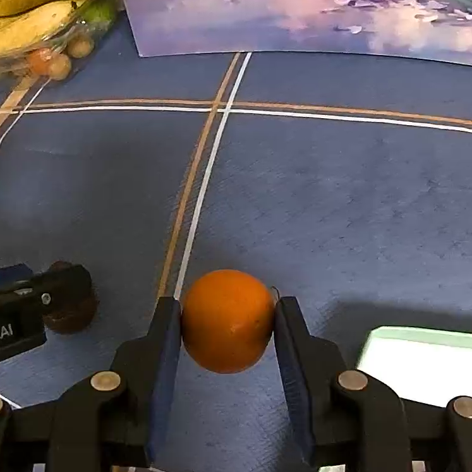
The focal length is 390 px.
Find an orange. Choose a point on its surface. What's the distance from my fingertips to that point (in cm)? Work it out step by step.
Where the fingertips would meet: at (226, 315), depth ≈ 12.9 cm
Orange: at (226, 309), depth ≈ 11.5 cm
Ahead = object depth - fingertip depth = 11.5 - 12.9 = -1.4 cm
Right of the fingertips ≈ 0.0 cm
Down from the fingertips ≈ -0.6 cm
Total distance = √(ahead² + right² + down²) = √((-1.4)² + 0.0² + (-0.6)²) = 1.5 cm
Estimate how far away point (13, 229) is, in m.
0.248
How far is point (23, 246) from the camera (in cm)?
23.8
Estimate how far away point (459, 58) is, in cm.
24.4
